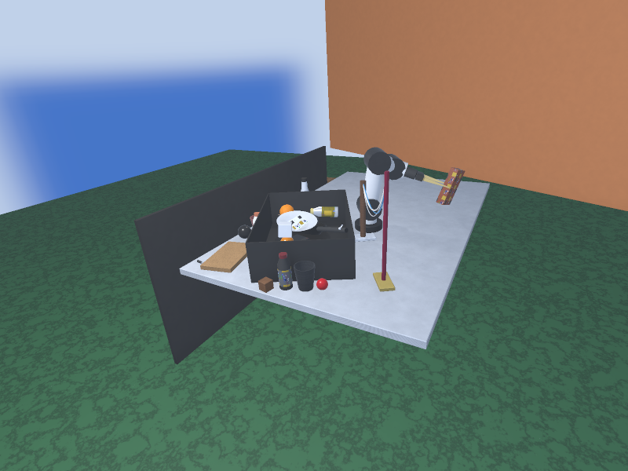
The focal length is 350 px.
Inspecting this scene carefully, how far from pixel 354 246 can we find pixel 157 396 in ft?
3.909

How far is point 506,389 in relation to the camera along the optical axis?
1579 mm

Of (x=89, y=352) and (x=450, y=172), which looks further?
(x=89, y=352)

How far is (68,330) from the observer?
2148 millimetres

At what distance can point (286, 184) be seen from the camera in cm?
244.3

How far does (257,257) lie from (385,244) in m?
0.468

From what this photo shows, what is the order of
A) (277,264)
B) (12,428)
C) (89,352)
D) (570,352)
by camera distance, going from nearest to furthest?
(277,264), (12,428), (570,352), (89,352)

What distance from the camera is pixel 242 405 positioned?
1.581 meters

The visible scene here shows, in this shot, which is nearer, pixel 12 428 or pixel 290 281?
pixel 290 281

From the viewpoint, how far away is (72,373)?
181.9 cm

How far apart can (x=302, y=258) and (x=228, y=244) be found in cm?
48.9

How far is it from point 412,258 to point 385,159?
460 mm

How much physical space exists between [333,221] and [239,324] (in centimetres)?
84.6

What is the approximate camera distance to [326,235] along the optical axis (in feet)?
5.634

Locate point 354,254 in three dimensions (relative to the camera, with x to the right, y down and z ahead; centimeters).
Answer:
(14.9, 7.1, 129.8)

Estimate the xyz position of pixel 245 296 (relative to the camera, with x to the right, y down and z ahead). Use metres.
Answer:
(-0.435, 0.386, 2.240)

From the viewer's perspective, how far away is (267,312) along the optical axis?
2.203 m

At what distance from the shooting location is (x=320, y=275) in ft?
4.392

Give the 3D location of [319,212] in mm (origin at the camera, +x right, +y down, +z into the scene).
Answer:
(27, -105, 1596)

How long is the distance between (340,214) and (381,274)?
25.34 inches

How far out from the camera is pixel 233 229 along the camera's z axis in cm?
204.2

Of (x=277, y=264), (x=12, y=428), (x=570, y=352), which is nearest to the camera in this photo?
(x=277, y=264)
